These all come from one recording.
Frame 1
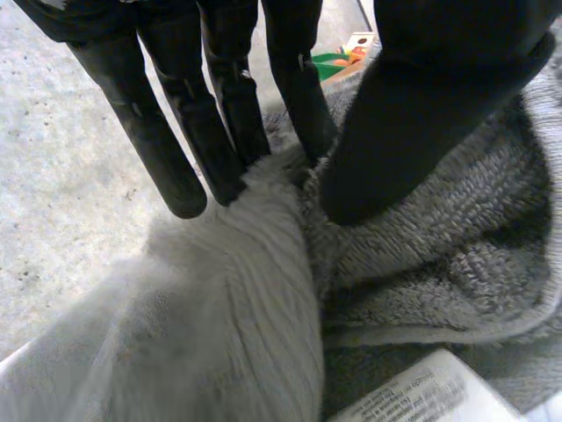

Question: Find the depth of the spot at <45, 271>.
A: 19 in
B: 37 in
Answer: A

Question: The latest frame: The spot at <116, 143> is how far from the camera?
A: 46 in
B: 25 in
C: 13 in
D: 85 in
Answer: B

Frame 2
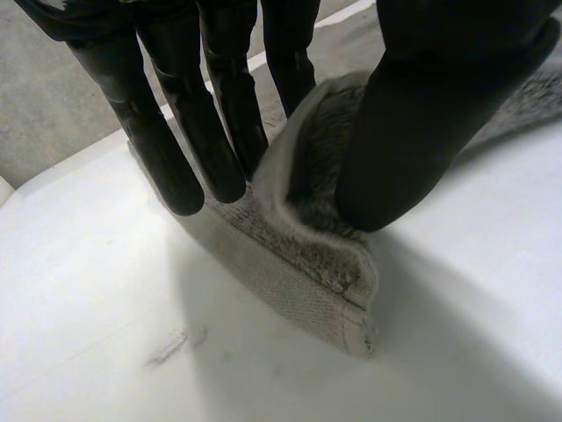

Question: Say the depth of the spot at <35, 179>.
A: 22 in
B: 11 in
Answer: A

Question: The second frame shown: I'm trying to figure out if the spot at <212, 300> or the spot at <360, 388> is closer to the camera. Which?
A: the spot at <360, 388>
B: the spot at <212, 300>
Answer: A

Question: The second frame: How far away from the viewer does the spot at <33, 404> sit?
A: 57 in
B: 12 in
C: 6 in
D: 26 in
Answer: C

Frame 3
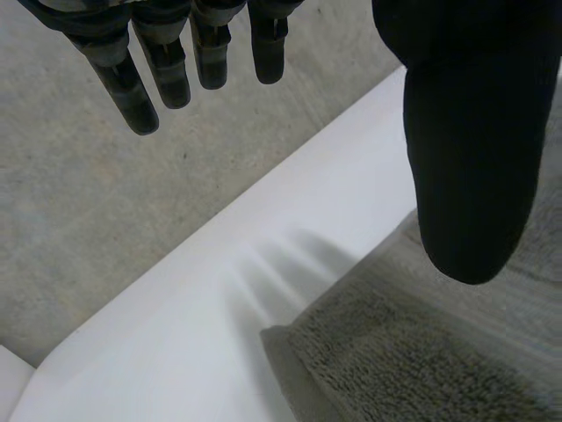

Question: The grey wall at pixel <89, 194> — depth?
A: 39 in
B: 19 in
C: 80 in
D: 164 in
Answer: B

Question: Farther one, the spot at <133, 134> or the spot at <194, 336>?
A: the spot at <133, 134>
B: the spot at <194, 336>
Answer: A

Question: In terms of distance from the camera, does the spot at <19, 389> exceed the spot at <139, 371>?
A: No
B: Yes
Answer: B

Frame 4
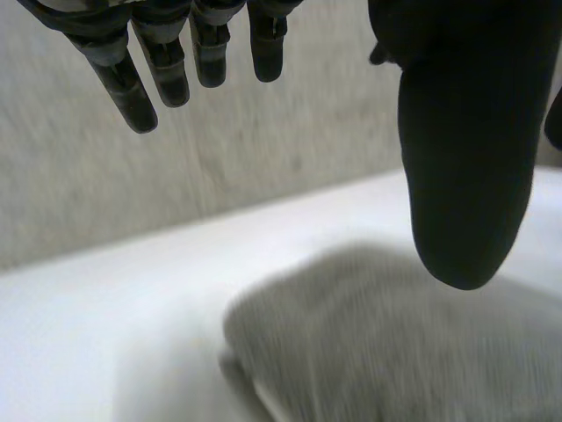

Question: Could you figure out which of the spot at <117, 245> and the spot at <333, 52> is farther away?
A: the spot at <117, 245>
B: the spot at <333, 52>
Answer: B

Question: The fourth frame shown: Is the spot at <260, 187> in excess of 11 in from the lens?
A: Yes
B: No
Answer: A

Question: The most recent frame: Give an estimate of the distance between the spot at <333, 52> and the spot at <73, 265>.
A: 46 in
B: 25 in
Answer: B

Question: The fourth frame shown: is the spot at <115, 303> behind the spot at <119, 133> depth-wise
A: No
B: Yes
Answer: A

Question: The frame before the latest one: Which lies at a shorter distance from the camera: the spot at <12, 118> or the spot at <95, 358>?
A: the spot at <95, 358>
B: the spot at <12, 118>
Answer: A

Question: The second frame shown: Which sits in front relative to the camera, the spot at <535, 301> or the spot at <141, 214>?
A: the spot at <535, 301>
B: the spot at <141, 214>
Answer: A

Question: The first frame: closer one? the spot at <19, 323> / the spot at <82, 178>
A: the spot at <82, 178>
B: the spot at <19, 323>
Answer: B

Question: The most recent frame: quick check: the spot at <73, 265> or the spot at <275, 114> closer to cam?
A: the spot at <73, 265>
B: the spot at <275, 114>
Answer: A

